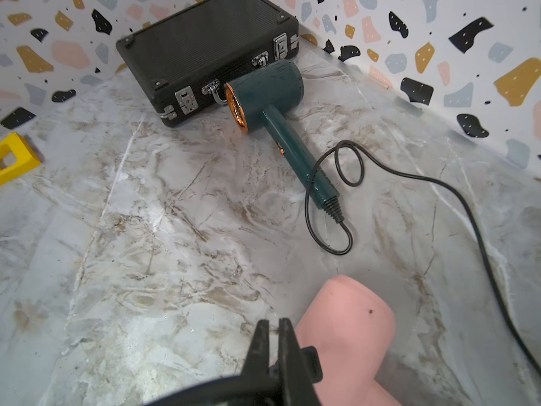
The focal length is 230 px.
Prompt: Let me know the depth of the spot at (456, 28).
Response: 29.8 centimeters

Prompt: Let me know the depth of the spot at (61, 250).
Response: 32.7 centimeters

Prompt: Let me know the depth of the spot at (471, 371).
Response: 22.2 centimeters

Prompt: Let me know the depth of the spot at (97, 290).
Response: 29.7 centimeters

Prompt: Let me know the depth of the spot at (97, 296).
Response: 29.3 centimeters

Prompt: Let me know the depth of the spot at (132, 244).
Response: 32.0 centimeters

